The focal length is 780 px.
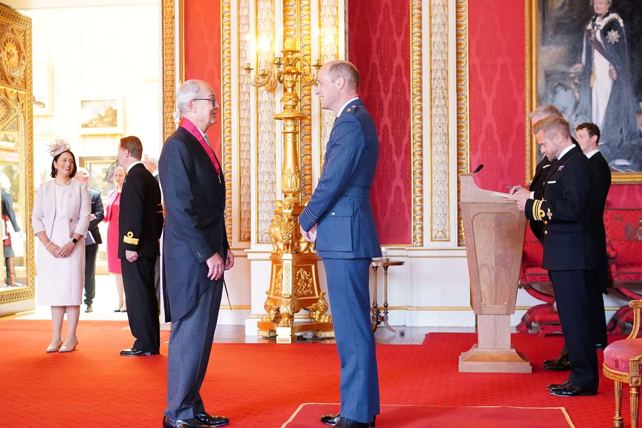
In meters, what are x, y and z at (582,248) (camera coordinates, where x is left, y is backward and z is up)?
(-1.46, -4.37, -0.19)

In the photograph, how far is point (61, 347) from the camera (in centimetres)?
604

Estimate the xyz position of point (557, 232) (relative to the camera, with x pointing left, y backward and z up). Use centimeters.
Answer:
(-134, -444, -10)

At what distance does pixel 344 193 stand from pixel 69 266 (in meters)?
3.20

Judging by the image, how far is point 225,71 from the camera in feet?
25.2

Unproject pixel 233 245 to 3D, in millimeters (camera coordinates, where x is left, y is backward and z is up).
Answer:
(860, -7708, -309)

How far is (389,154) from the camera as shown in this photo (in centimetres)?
766

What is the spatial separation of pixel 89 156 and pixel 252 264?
680cm

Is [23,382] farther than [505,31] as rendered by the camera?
No

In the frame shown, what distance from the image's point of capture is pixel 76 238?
594cm

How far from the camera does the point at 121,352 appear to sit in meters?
5.83

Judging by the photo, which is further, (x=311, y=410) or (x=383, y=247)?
(x=383, y=247)

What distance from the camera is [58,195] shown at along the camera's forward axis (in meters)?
5.97

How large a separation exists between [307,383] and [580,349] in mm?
1590

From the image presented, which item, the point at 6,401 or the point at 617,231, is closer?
the point at 6,401

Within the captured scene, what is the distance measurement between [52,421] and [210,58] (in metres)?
4.82

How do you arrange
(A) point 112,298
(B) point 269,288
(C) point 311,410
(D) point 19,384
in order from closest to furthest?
(C) point 311,410, (D) point 19,384, (B) point 269,288, (A) point 112,298

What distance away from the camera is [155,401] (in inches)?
168

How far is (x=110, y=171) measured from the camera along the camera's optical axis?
1232 centimetres

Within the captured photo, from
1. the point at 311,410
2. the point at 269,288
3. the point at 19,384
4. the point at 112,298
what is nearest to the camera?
the point at 311,410

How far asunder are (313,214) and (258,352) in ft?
8.88

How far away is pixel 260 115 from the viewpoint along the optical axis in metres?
7.15

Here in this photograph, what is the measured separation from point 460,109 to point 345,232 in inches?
173
